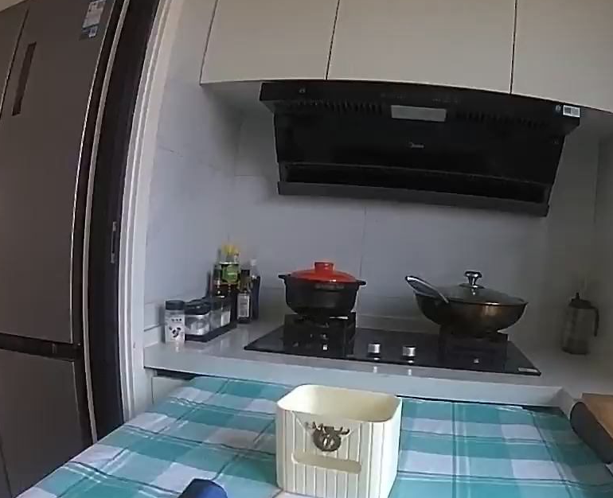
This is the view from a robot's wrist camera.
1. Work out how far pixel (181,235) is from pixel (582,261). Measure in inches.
51
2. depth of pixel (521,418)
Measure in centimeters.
93
